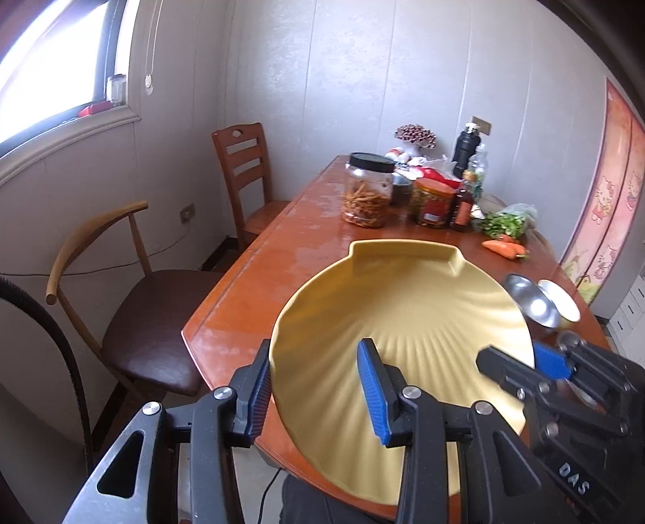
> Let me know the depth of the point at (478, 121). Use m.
0.881 m
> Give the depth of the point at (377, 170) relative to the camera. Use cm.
41.5 cm
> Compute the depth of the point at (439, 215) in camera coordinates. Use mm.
507 mm
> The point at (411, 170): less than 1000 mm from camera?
yes
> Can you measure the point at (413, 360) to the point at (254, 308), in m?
0.210 m
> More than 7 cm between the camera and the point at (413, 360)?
yes
